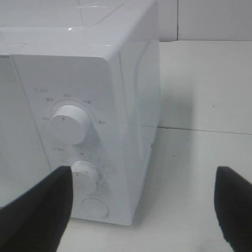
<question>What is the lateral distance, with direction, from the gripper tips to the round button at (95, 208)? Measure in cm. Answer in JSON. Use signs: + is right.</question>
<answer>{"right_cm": -6.0}</answer>
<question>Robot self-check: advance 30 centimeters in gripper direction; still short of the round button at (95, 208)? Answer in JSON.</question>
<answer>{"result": false}</answer>
